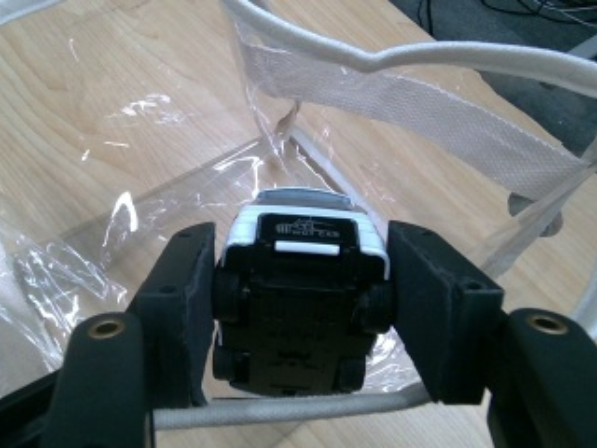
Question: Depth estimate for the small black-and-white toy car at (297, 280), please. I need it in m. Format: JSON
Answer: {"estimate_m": 0.095}

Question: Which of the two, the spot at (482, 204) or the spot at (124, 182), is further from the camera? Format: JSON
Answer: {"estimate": "spot at (482, 204)"}

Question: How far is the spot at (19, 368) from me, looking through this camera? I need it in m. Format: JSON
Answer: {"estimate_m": 0.236}

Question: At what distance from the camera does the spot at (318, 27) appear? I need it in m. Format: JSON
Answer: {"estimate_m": 0.412}

